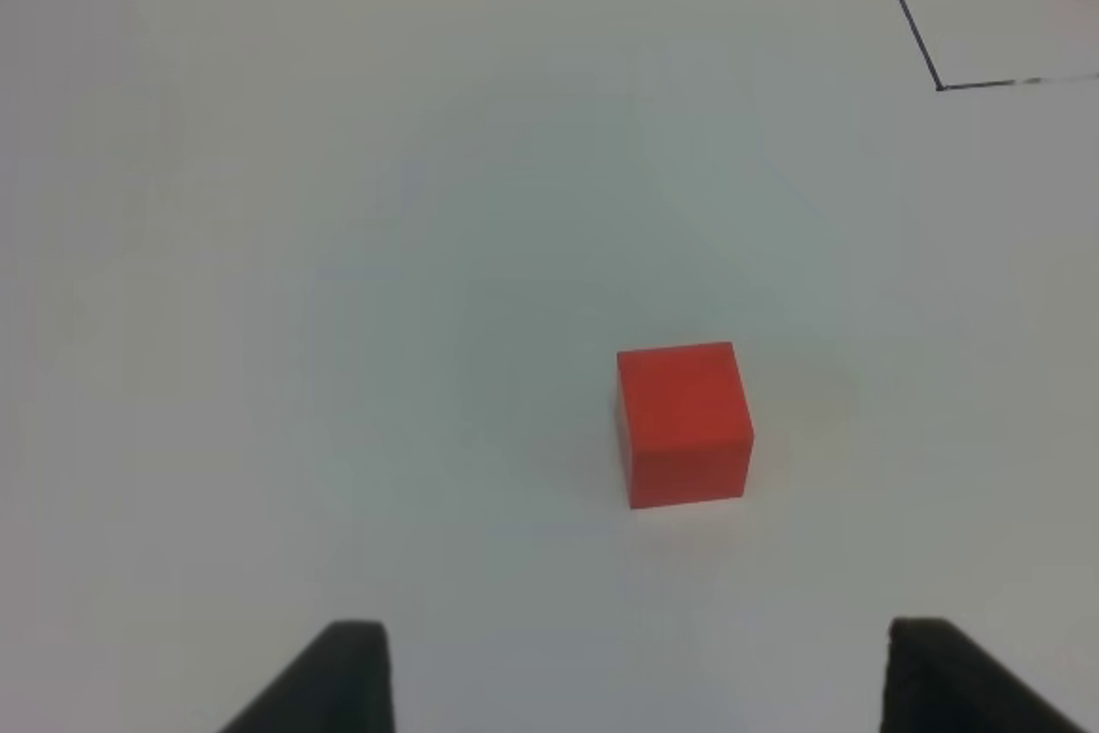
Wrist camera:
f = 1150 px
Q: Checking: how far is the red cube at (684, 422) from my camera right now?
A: 13.9 in
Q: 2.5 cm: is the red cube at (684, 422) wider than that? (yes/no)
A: yes
